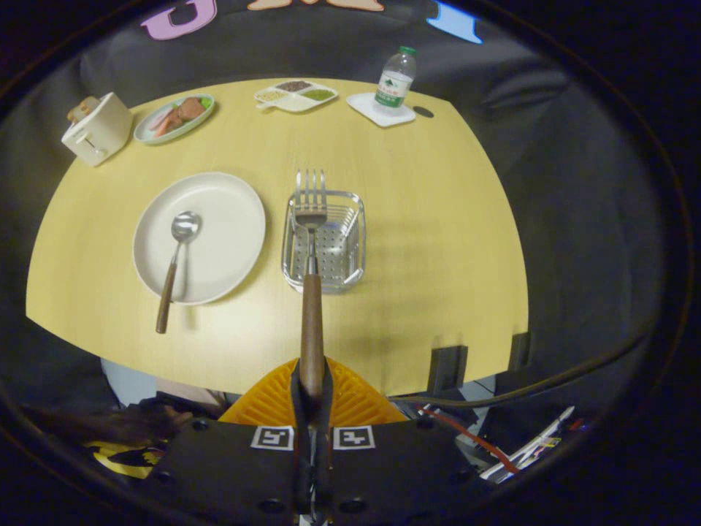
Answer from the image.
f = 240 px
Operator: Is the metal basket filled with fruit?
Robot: No, there is no fruit in the metal basket.
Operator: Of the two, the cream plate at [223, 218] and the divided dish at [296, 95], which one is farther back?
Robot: the divided dish
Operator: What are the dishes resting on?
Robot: A light yellow wood-look table
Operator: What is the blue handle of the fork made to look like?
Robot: The fork's handle is brown, like wood.
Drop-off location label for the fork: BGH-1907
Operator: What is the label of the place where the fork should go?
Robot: The fork should go to the location labelled BGH-1907.
